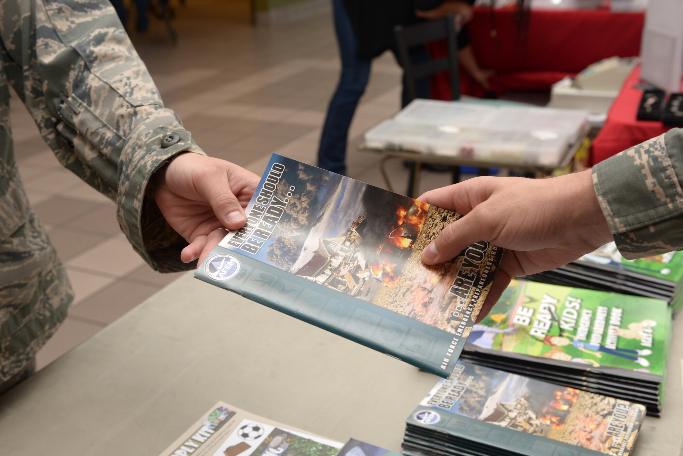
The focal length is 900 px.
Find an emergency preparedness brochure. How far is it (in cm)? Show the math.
Location: (353, 263)
Edges: (247, 222), (476, 313)
Span in the image = sqrt((476 - 247)^2 + (313 - 222)^2) = 246 px
Physical span: about 22.1 cm
Depth = focal length * physical span / span in the image = 900 * 22.1 / 246 = 80.9 cm
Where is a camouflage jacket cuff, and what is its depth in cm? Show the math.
Location: (141, 200)
Edges: (151, 130), (152, 267)
Span in the image = sqrt((152 - 151)^2 + (267 - 130)^2) = 137 px
Physical span: about 13.1 cm
Depth = focal length * physical span / span in the image = 900 * 13.1 / 137 = 86.1 cm
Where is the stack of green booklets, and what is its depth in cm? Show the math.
Location: (577, 340)
Edges: (473, 326), (668, 354)
Span in the image = sqrt((668 - 473)^2 + (354 - 326)^2) = 197 px
Physical span: about 19.8 cm
Depth = focal length * physical span / span in the image = 900 * 19.8 / 197 = 90.5 cm
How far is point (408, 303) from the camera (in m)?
0.790
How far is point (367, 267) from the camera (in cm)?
80.7
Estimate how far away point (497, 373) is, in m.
0.886
